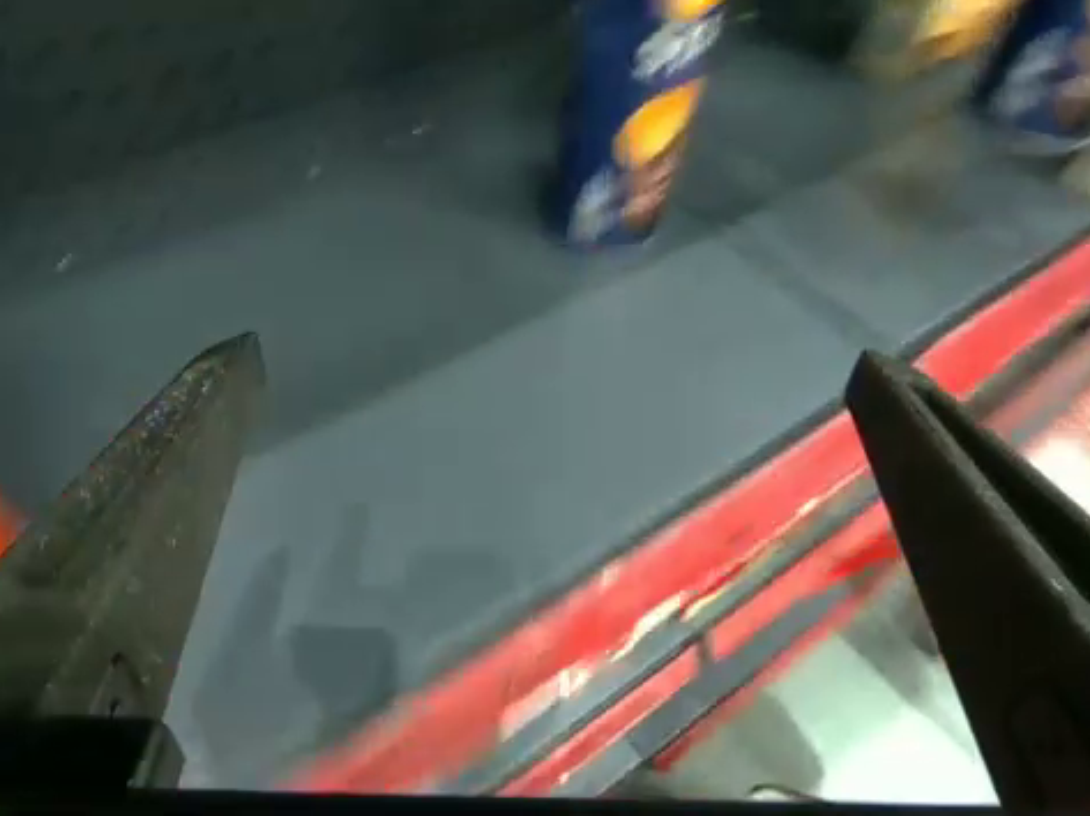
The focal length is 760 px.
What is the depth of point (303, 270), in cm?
40.4
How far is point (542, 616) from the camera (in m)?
0.300
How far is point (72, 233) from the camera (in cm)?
39.8
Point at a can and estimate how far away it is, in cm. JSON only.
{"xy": [646, 24], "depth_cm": 31.8}
